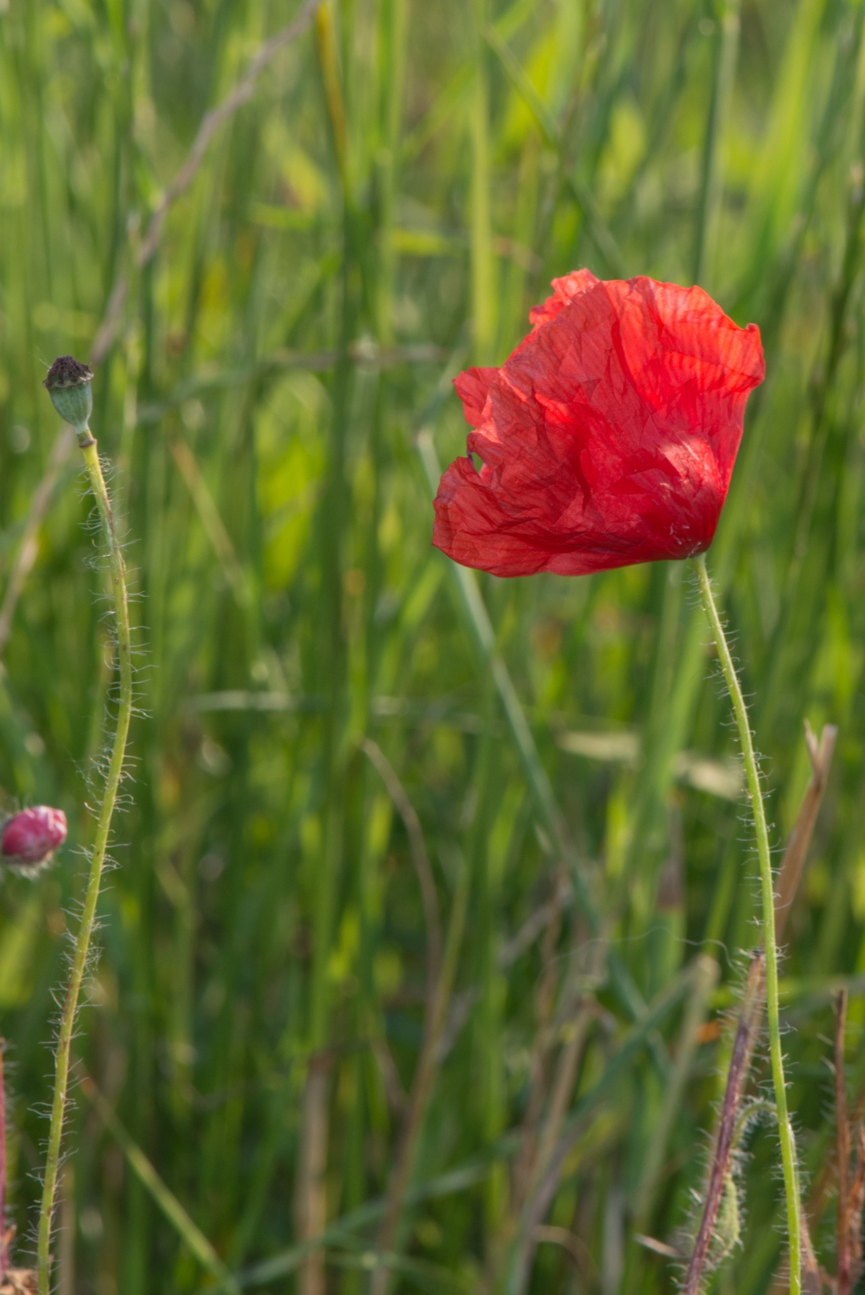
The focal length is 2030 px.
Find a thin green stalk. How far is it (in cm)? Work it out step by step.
Location: (95, 860)
Endpoints: (43, 1294), (88, 433)
Size in pixels = sqrt((88 - 43)^2 + (1294 - 433)^2) = 862 px
True size ≈ 14.5 cm
Distance from the camera = focal length * true size / size in pixels = 2030 * 14.5 / 862 = 34.1 cm
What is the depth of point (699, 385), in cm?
36.9
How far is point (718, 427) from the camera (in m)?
0.376
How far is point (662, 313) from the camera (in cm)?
36.1
